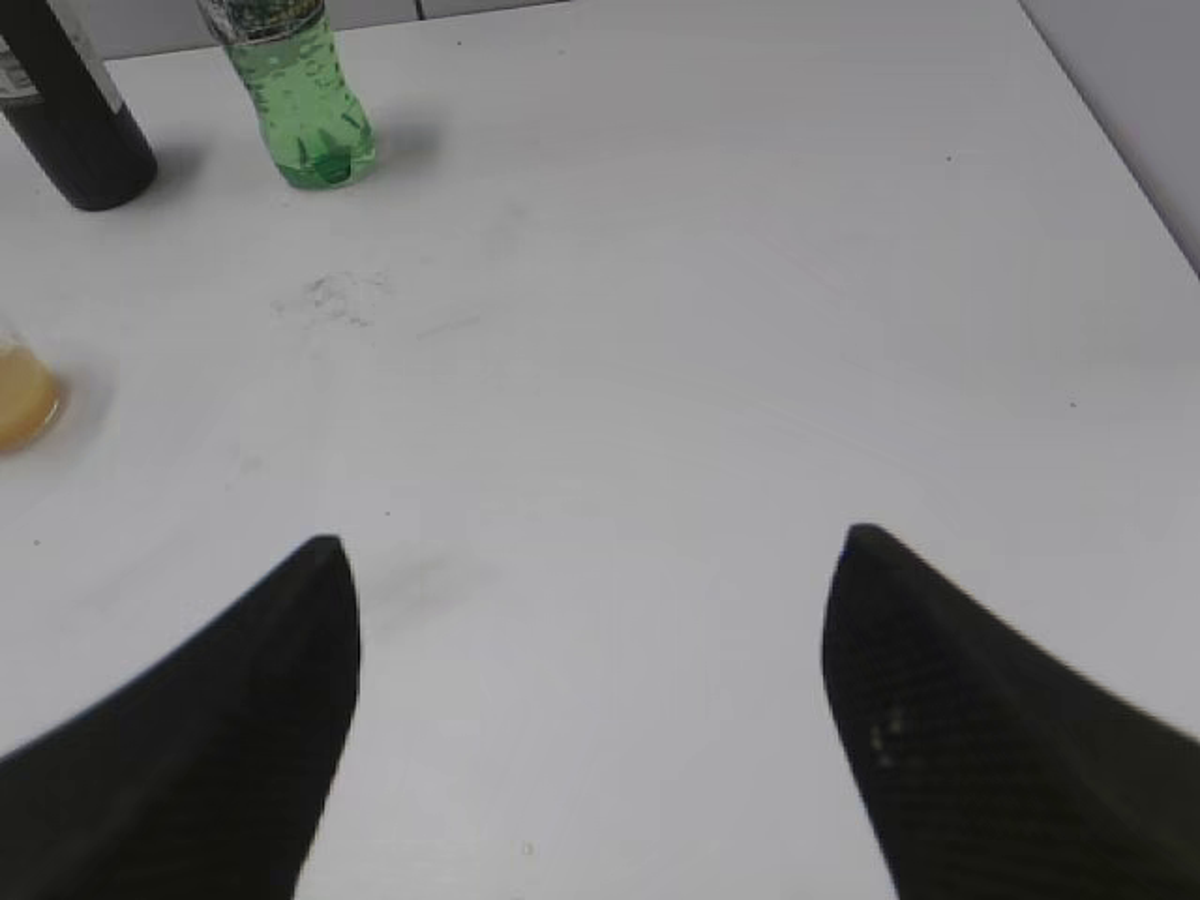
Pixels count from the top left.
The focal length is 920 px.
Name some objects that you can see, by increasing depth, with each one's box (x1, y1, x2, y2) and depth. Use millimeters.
black bottle: [0, 0, 158, 210], 497 mm
green glass bottle: [199, 0, 375, 189], 516 mm

